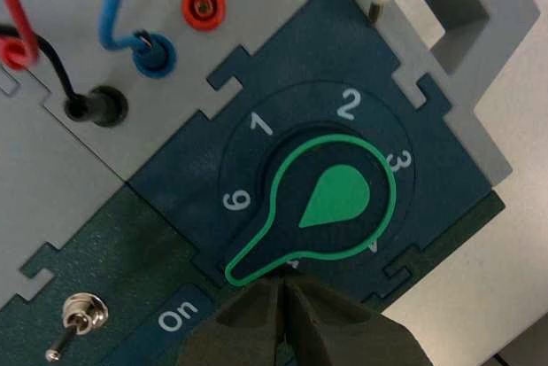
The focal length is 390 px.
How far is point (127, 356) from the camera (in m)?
0.160
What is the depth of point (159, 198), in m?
0.142
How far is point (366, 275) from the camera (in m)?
0.158
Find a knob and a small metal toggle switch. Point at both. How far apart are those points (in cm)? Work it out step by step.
Knob: at (333, 199), depth ≈ 12.6 cm
Small metal toggle switch: at (79, 322), depth ≈ 14.6 cm
Gap across the image ≈ 10.3 cm
Depth gap = 14.6 - 12.6 = 2.0 cm
Distance = √(gap across the image² + depth gap²) = √(10.3² + 2.0²) = 10.5 cm
